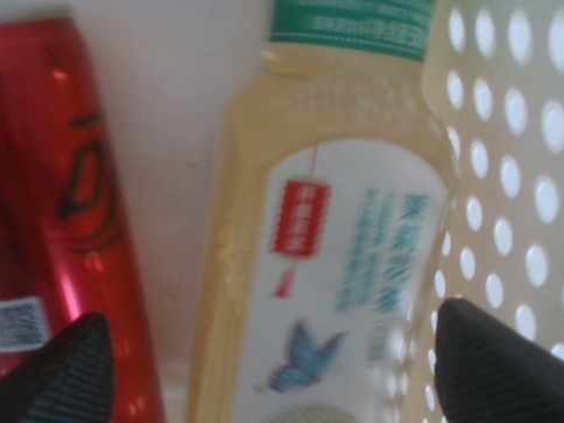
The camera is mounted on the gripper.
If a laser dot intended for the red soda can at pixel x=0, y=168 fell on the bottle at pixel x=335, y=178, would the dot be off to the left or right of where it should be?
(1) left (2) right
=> 2
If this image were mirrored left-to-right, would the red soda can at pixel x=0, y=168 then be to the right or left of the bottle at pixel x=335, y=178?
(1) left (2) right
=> 2
